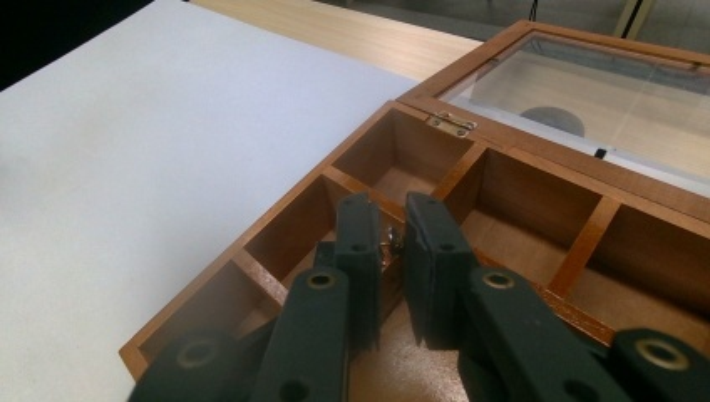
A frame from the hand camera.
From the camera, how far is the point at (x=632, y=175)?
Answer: Looks like 7 inches.
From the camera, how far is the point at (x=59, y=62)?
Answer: Looks like 18 inches.
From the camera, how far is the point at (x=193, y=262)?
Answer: Looks like 9 inches.
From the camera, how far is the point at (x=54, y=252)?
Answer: Looks like 11 inches.
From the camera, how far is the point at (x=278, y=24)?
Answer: Looks like 18 inches.
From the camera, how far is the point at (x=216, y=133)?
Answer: Looks like 12 inches.
